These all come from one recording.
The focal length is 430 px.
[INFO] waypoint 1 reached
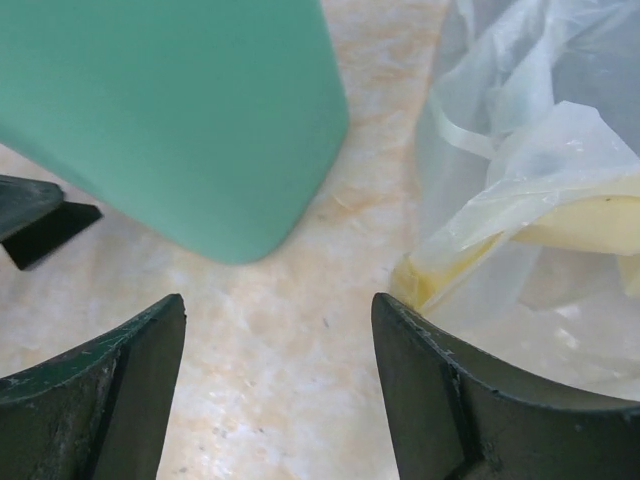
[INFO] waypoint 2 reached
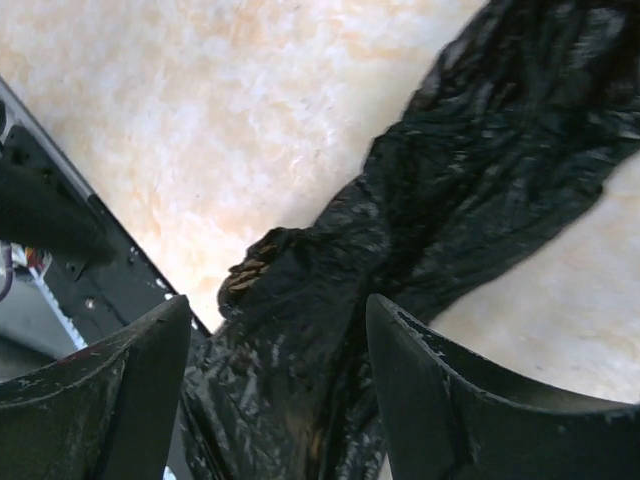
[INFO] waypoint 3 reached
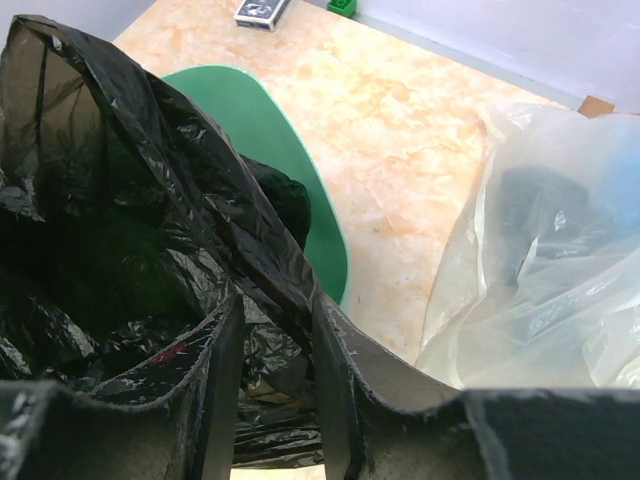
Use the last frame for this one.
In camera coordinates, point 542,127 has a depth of 45.3 cm.
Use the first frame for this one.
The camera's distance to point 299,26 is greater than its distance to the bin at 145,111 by 6.3 cm.
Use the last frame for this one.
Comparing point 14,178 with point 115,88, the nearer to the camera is point 115,88.
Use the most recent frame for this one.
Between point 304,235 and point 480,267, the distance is 27.6 cm.
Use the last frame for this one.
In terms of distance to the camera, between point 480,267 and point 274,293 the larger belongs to point 480,267.
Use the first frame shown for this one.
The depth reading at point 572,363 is 25.1 cm.
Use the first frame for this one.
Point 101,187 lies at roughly 21.9 cm from the camera.
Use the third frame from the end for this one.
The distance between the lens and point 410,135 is 34.9 cm.
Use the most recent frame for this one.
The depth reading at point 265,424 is 19.3 cm.
